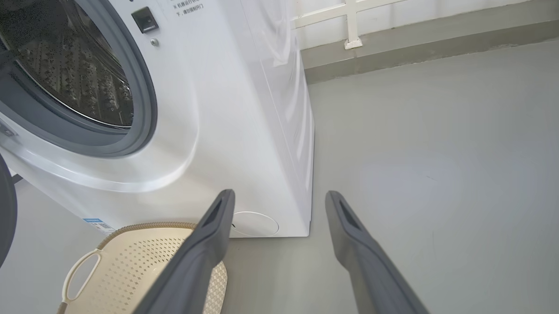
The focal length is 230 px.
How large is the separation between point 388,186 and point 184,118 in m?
0.455

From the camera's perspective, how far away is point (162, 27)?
0.231 meters

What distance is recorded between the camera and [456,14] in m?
0.963

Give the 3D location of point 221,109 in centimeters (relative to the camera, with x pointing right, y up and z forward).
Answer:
(-6.9, 5.7, 27.5)

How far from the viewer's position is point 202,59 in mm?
234

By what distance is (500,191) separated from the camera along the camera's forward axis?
450 mm

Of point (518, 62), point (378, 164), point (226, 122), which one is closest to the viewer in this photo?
point (226, 122)

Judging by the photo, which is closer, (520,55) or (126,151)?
(126,151)

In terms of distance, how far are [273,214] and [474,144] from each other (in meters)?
0.515

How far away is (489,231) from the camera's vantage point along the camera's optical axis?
1.323 feet

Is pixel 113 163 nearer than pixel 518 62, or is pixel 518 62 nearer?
pixel 113 163

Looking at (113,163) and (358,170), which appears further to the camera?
(358,170)

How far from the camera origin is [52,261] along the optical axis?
0.649 meters

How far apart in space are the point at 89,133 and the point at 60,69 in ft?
0.578

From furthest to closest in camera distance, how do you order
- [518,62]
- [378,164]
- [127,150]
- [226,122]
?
[518,62] → [378,164] → [127,150] → [226,122]

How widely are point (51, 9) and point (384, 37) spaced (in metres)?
1.105

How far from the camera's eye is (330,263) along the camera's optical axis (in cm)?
43.8

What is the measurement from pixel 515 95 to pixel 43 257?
59.25 inches

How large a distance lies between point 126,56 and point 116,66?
1.172 ft

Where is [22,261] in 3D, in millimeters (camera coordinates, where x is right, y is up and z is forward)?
(-855, -346, 687)

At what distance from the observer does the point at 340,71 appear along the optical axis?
96.6 centimetres

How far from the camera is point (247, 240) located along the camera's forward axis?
0.521 metres

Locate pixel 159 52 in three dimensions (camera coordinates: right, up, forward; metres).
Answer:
(-0.135, 0.117, 0.252)
